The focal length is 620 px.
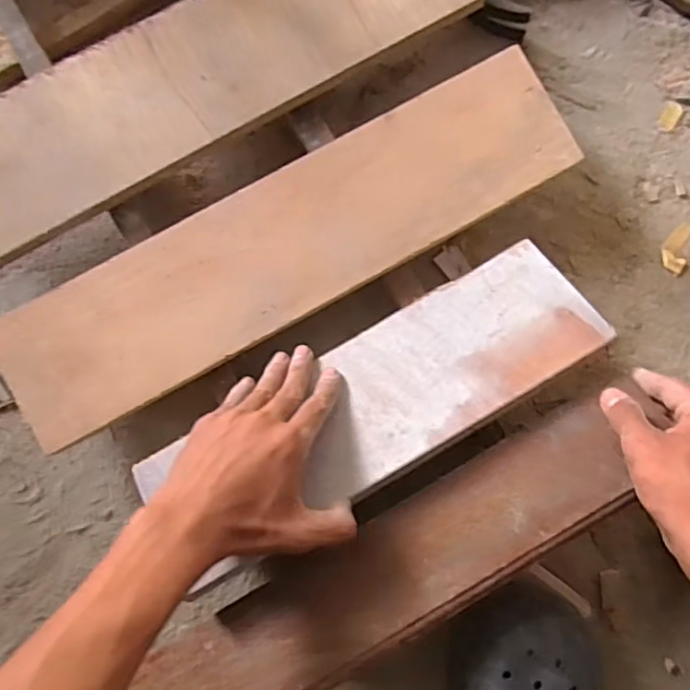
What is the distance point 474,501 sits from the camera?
440 millimetres

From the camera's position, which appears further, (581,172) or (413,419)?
(581,172)

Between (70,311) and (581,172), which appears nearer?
(70,311)

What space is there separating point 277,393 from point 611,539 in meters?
0.32

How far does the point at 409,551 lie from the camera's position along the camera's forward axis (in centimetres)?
43.3

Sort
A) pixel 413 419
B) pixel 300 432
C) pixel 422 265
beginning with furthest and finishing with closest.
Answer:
pixel 422 265
pixel 413 419
pixel 300 432

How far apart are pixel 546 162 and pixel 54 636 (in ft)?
1.54

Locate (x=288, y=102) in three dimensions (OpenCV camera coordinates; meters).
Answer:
(-0.046, -0.196, 0.513)

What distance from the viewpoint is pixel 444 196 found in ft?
1.67

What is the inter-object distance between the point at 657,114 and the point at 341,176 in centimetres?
31.4

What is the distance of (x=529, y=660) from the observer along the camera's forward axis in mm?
437

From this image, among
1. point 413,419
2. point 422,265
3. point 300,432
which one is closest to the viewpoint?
point 300,432

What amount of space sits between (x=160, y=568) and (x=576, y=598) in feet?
1.10

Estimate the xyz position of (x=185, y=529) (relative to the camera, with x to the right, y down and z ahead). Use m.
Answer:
(-0.092, 0.108, 0.358)

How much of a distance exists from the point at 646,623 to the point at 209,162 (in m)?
0.55

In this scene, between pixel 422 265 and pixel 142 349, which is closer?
pixel 142 349

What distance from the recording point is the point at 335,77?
0.51 m

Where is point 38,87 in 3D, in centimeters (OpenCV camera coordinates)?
(-24.2, -20.3, 50.6)

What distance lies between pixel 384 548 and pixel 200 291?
0.790 ft

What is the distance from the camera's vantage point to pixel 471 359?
45.9 cm

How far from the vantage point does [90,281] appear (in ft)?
1.60

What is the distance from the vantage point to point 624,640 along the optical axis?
505mm

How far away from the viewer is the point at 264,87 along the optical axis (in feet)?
1.68
